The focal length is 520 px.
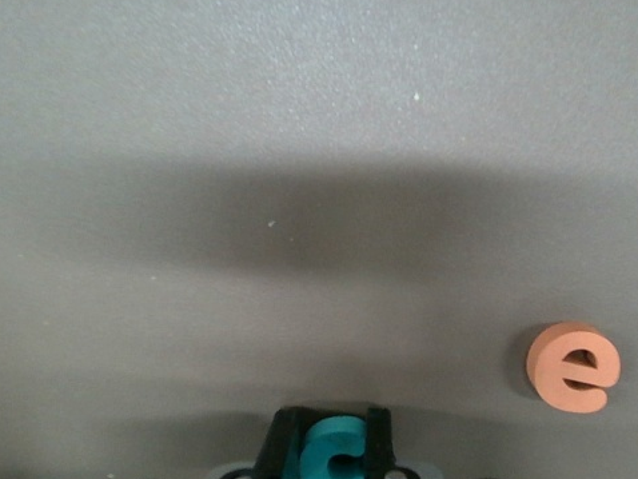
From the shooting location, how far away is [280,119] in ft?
0.47

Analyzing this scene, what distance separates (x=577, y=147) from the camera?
13.8 cm

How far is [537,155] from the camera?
0.455 feet

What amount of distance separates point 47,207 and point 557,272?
147mm

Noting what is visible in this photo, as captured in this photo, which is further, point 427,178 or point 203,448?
point 203,448

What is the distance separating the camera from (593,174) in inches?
5.46

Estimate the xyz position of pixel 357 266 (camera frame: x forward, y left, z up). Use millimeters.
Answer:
(148, -11, -8)

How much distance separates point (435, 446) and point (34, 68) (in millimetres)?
158

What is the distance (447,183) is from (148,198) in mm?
83

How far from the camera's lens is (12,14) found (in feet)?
0.46

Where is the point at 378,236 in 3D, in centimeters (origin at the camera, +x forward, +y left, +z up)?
(14.6, -1.7, 0.1)

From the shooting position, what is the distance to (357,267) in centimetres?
14.9

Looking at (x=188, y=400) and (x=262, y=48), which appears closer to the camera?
(x=262, y=48)

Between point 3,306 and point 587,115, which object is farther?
point 3,306

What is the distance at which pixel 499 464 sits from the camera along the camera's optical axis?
6.24 inches

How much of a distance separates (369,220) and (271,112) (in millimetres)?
40

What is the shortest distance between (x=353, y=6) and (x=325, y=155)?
0.129 ft

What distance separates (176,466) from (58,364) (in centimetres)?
4.8

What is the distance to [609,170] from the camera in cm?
13.8

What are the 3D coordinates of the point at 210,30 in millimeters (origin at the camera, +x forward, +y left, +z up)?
(138, 28, 55)

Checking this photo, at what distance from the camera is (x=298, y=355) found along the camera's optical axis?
15.5 centimetres
